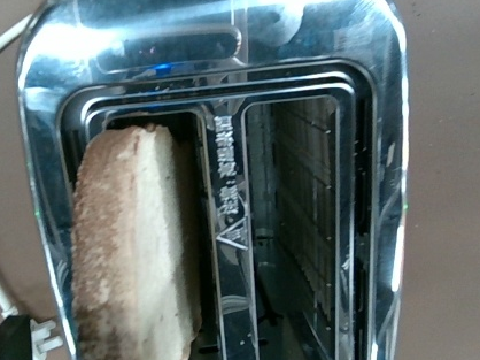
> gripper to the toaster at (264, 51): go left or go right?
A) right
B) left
A
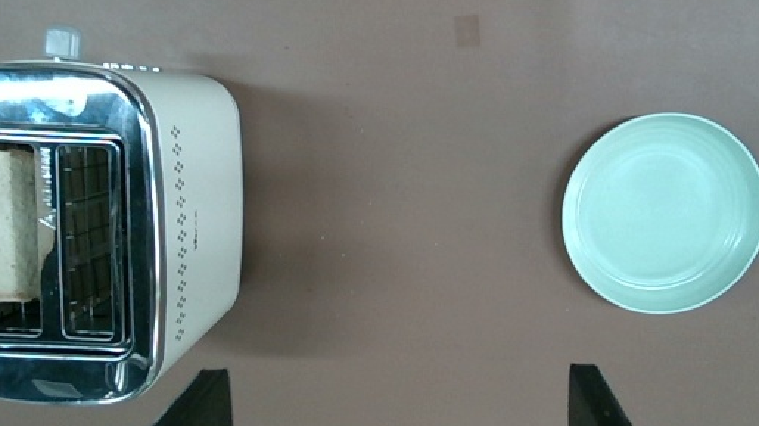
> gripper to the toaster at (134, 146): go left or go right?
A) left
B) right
A
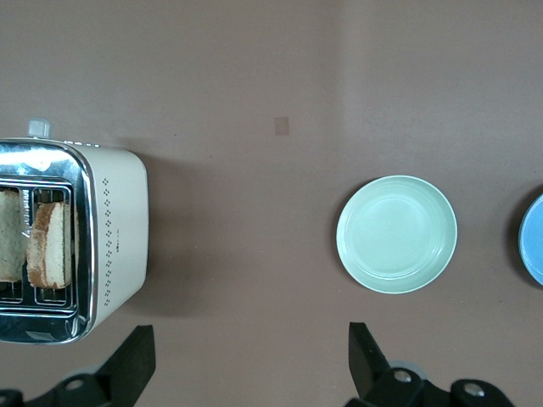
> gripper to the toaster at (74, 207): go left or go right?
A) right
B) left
B
